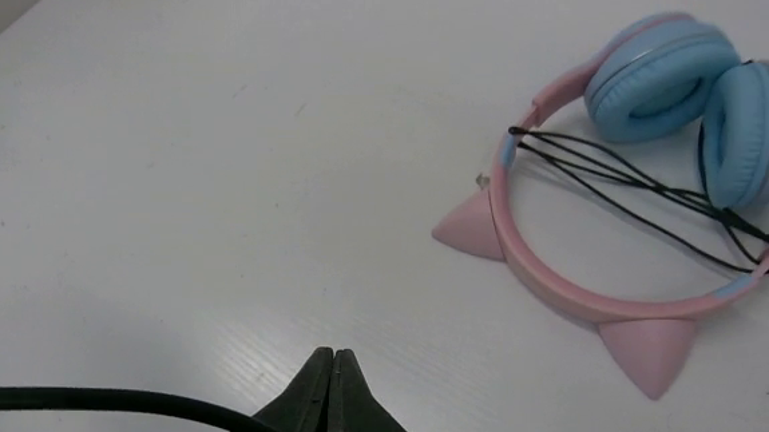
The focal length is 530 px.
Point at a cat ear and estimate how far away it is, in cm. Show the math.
Location: (650, 348)
Edges: (647, 320), (647, 395)
Size in the image = 395 - 320 = 75 px
True size: about 4.3 cm
Depth = focal length * true size / size in the image = 530 * 4.3 / 75 = 30.4 cm
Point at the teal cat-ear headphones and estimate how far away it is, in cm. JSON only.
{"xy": [677, 74], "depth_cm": 31.0}
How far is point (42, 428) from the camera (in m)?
0.349
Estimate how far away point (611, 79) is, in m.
0.326
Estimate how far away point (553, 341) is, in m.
0.320
